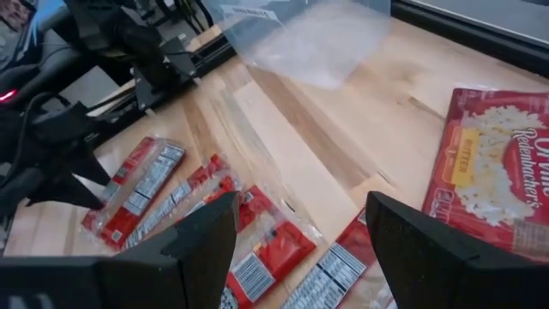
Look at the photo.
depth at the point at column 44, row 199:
0.333 m
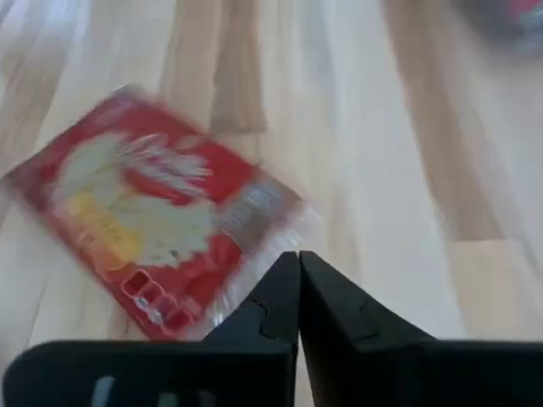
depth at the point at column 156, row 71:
0.293 m
